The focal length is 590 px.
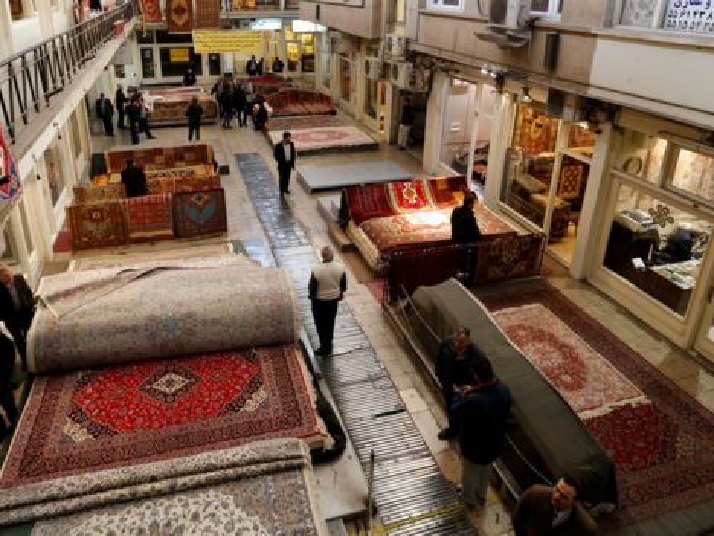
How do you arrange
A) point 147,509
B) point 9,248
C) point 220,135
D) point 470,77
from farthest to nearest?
1. point 220,135
2. point 470,77
3. point 9,248
4. point 147,509

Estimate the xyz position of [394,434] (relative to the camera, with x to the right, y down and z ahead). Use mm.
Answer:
(417, 1841, 6563)

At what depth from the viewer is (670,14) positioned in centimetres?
735

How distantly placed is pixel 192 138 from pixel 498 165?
33.9 feet

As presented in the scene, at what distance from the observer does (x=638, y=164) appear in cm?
906

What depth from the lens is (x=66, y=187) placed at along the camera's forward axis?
12.8 meters

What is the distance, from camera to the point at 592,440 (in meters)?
5.52

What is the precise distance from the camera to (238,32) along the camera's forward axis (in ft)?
68.5

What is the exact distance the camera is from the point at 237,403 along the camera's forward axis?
6.35 metres

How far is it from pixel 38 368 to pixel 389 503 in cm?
407

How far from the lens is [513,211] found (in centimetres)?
1224

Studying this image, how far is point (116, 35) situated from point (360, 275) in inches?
535

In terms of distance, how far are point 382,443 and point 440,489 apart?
83 centimetres

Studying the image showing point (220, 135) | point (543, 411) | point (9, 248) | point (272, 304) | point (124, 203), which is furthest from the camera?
point (220, 135)

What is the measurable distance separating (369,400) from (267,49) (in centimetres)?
2676

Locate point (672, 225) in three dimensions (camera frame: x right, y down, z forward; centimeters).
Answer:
(471, -64, 871)

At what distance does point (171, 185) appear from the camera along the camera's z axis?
12.1m

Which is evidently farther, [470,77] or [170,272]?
[470,77]

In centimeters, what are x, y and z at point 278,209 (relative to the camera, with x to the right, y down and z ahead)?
(-170, -126, 1298)

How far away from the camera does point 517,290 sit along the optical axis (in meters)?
9.63

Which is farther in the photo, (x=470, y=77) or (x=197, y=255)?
(x=470, y=77)

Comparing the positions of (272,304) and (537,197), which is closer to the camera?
(272,304)

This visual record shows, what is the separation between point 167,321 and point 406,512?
335cm
